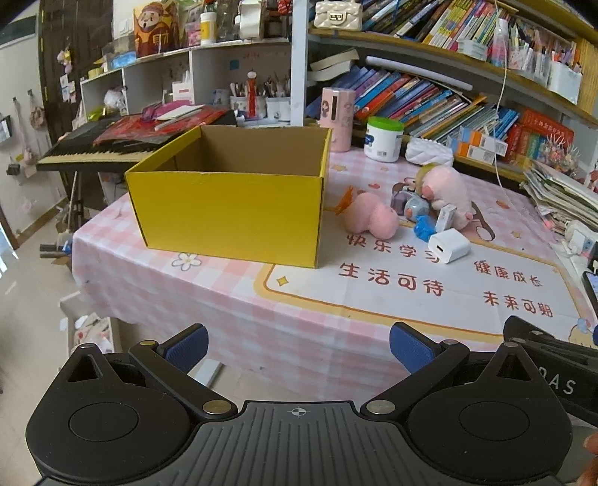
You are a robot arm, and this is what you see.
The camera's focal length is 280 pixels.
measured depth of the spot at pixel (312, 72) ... 66.5 cm.
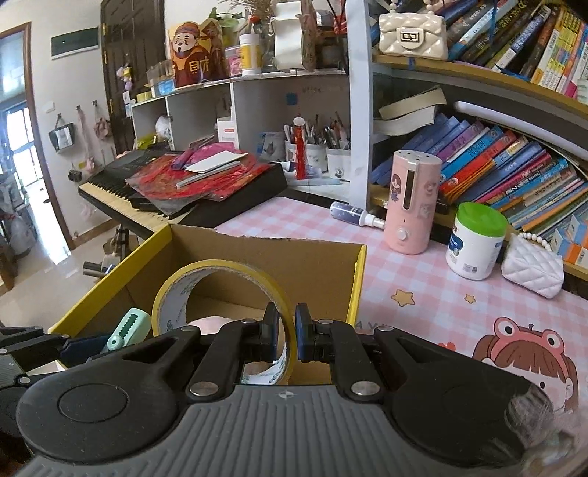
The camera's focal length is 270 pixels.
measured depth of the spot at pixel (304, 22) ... 38.8 cm.
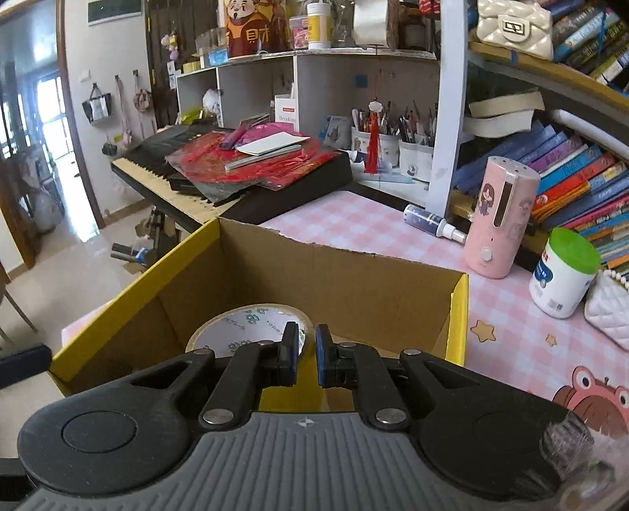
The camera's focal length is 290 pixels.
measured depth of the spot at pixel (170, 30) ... 134.8 cm.
